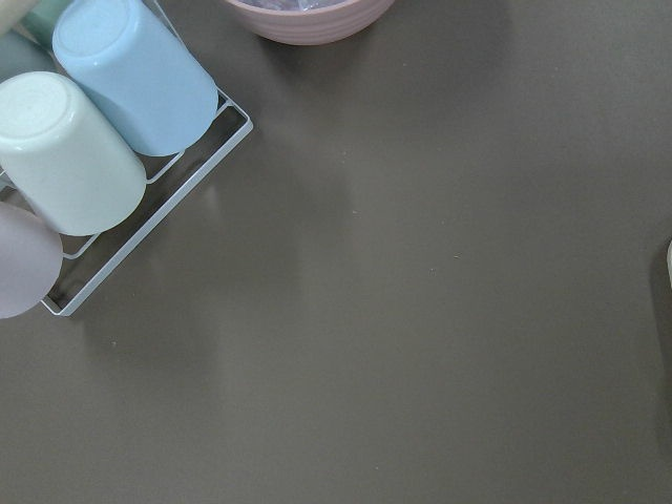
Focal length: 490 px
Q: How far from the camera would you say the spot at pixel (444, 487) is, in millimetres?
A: 361 mm
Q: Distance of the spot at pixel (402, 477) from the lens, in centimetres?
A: 36.4 cm
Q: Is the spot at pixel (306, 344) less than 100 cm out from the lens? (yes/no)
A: yes
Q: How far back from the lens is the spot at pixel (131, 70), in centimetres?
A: 27.7 cm
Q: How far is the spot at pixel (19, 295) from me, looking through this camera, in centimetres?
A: 30.2 cm
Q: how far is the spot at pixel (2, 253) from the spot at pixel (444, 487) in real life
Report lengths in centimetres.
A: 33.4 cm
